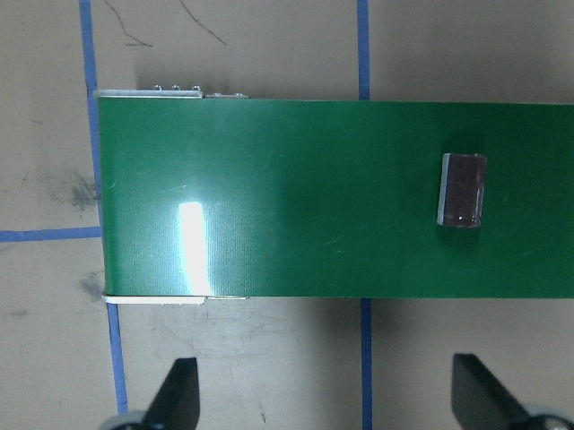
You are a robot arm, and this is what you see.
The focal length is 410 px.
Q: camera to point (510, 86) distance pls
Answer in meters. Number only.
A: 0.378
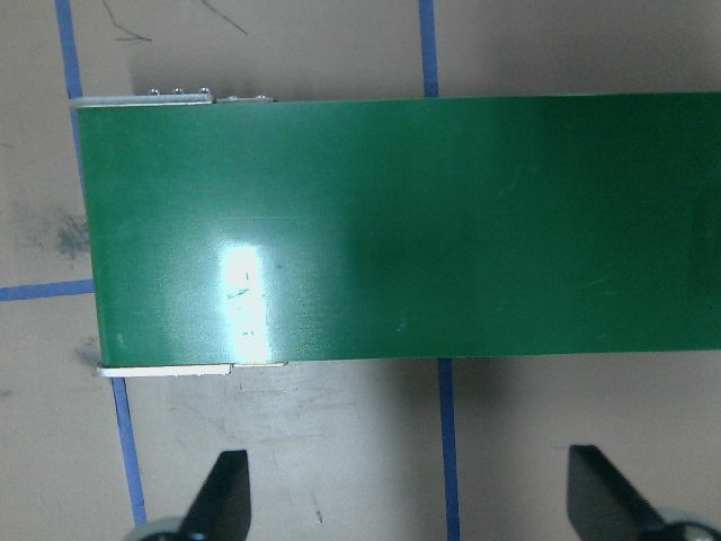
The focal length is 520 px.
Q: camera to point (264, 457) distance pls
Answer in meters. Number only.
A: 0.399
